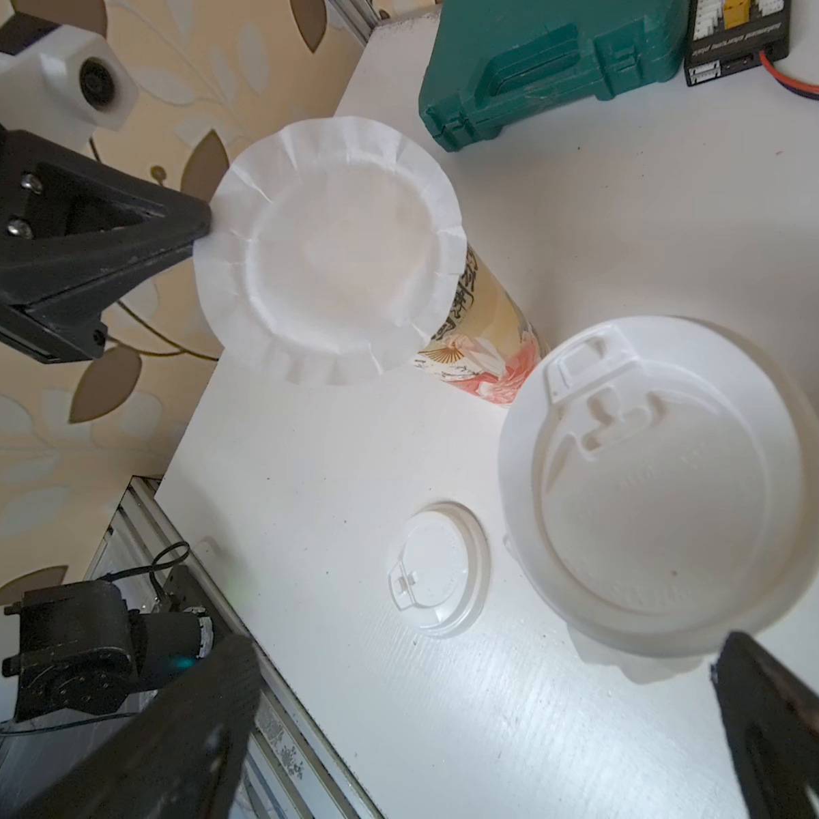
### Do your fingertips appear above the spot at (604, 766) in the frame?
yes

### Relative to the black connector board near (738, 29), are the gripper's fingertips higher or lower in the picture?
lower

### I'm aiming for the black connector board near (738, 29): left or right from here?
right

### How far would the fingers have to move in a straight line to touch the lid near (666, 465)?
about 0.066 metres

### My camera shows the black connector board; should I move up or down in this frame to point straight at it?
up

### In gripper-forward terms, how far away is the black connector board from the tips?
about 0.349 metres

